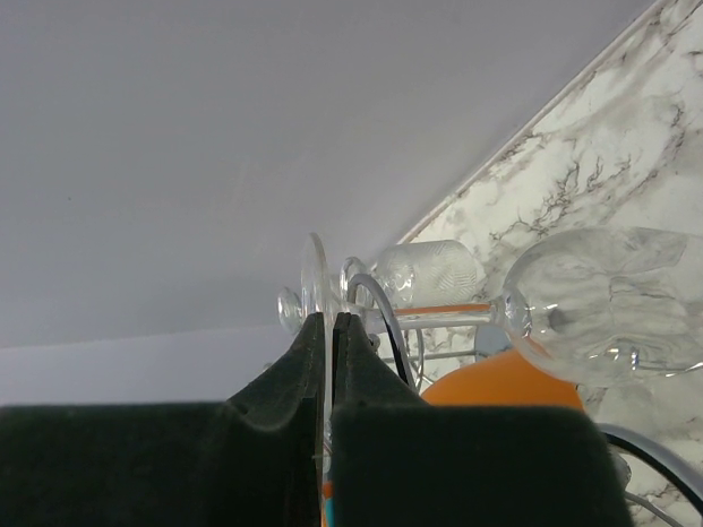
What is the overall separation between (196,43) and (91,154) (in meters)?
0.187

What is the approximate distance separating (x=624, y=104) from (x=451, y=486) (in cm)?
48.6

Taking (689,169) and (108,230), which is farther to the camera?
(108,230)

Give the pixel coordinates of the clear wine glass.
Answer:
[603, 307]

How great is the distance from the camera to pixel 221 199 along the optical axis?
1.919ft

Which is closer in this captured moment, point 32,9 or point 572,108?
point 32,9

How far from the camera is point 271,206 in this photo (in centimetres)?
62.5

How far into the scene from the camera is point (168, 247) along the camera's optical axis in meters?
0.674

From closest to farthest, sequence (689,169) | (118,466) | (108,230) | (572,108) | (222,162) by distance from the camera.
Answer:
(118,466) → (689,169) → (572,108) → (222,162) → (108,230)

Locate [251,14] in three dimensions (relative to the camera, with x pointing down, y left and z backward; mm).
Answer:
(-197, 79, -348)

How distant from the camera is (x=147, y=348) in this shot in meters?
1.014

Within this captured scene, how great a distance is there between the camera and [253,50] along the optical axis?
380 mm

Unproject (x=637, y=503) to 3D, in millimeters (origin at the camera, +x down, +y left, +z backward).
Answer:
(221, -263, -399)

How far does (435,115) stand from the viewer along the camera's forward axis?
499mm

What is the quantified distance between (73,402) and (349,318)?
1.008m

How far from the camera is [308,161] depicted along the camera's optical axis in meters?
0.540

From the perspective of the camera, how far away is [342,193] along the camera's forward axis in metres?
0.624

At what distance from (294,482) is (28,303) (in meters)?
0.886
